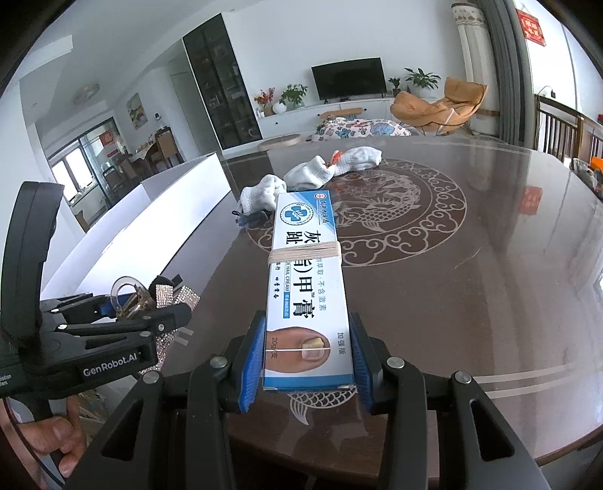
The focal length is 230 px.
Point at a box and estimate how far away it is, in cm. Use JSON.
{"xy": [308, 349], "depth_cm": 9.7}
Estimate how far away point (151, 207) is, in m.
0.31
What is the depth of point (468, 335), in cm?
15.5
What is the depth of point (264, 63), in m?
2.32
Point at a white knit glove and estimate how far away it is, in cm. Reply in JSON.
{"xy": [256, 198], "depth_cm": 35.8}
